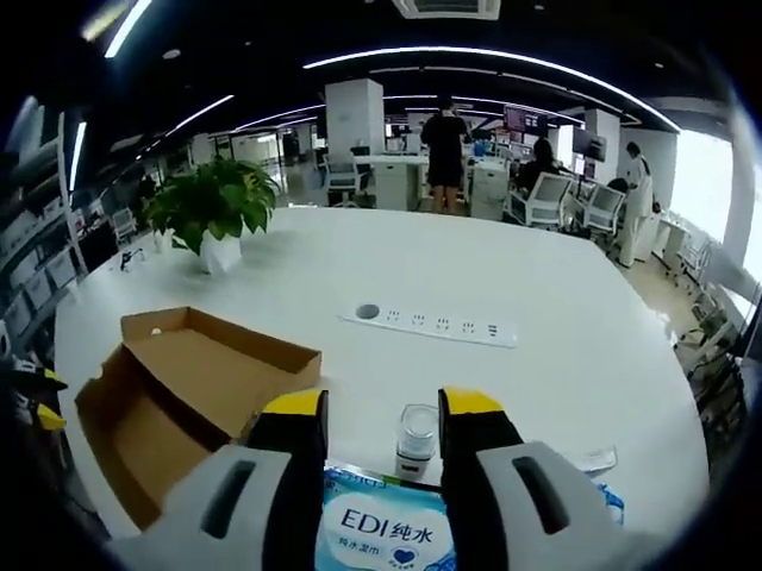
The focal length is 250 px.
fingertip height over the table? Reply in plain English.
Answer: The tips are 6 in up.
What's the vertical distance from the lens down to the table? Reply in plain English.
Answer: It's 11 in up.
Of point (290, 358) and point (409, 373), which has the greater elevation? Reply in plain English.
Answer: It's point (290, 358).
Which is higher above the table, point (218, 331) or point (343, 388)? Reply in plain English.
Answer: Point (218, 331) is higher.
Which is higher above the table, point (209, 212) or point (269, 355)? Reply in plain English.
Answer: It's point (209, 212).
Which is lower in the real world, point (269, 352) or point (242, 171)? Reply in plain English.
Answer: Point (269, 352) is lower.
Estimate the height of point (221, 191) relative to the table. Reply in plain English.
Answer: Its height is 8 in.
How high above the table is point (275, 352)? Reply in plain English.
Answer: It's 1 in up.
